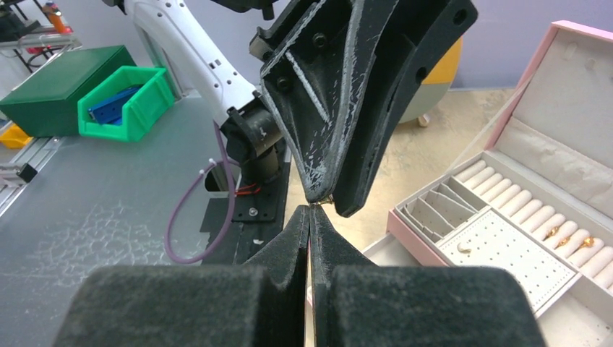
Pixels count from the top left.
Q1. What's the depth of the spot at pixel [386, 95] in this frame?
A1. roughly 14.9 cm

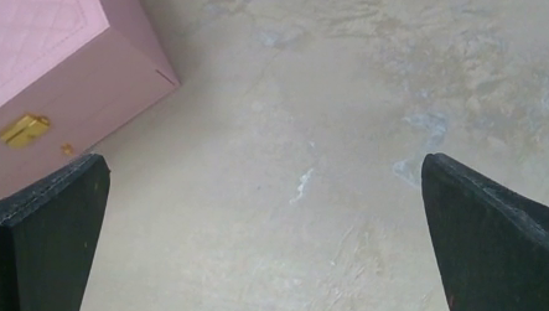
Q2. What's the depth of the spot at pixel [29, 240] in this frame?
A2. roughly 10.2 cm

